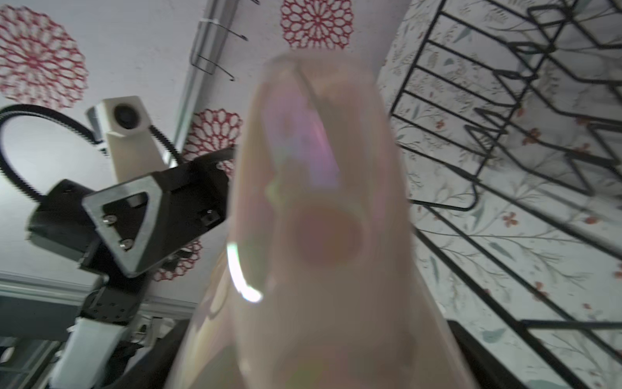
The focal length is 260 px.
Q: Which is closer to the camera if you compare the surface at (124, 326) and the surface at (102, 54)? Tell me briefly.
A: The surface at (124, 326) is nearer the lens.
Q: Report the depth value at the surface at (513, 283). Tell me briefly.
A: I'd say 22.7 cm.
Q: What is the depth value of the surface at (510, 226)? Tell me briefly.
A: Its depth is about 24.1 cm.
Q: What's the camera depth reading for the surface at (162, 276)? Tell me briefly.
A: 72.0 cm.
